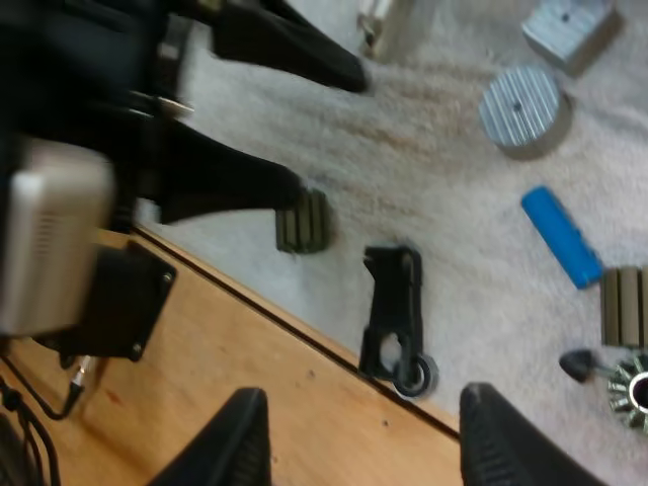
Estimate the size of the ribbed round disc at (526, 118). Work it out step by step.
True span ≈ 5.5 cm
Edges: (504, 73), (543, 151)
Apparent span = √((543 - 504)² + (151 - 73)²) = 87 px
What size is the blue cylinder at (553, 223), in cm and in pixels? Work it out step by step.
True span ≈ 6.7 cm
Edges: (531, 190), (593, 281)
Apparent span = √((593 - 531)² + (281 - 190)²) = 110 px
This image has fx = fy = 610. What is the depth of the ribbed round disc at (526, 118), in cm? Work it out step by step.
Distance = focal length · true span / apparent span = 610 · 5.5 / 87 = 38.6 cm
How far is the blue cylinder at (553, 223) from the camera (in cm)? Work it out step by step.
Distance = focal length · true span / apparent span = 610 · 6.7 / 110 = 37.2 cm
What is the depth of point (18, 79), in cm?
19.5
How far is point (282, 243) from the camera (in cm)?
45.5
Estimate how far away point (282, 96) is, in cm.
52.7
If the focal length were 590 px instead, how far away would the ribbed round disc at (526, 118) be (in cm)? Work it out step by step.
Distance = focal length · true span / apparent span = 590 · 5.5 / 87 = 37.3 cm
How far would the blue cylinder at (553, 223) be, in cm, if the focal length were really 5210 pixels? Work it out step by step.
Distance = focal length · true span / apparent span = 5210 · 6.7 / 110 = 317.3 cm
